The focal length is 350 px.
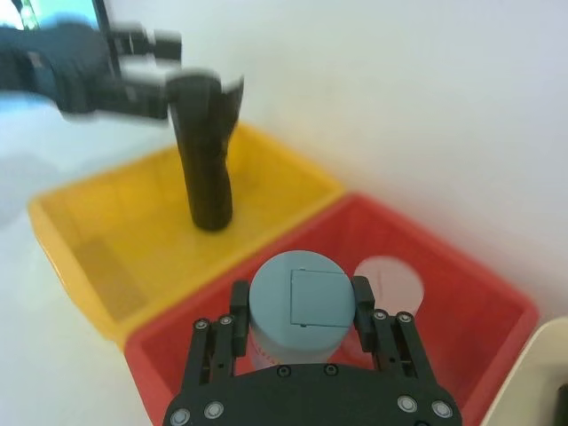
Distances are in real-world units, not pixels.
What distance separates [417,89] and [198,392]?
299 mm

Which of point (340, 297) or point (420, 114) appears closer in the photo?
point (340, 297)

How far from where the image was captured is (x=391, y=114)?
1.112ft

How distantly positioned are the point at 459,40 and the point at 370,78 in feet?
0.294

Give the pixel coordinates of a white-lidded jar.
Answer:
(387, 277)

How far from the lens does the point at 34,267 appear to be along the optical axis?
1.081 ft

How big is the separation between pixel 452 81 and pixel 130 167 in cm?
31.6

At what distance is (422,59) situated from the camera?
0.294 metres

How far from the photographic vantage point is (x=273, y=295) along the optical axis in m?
0.151

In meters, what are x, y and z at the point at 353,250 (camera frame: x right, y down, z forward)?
(0.068, 0.038, 0.351)

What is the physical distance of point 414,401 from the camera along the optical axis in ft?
0.329

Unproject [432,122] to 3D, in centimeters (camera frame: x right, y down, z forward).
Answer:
(13.2, -8.2, 31.1)

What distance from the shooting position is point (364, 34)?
0.327 m

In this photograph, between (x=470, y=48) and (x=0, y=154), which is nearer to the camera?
(x=470, y=48)

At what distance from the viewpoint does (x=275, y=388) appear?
4.09 inches

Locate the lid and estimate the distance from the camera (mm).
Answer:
(300, 301), 150 mm

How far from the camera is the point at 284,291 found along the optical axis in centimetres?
15.2

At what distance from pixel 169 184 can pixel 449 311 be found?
1.036 ft

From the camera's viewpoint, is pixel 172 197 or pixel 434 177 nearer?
pixel 434 177
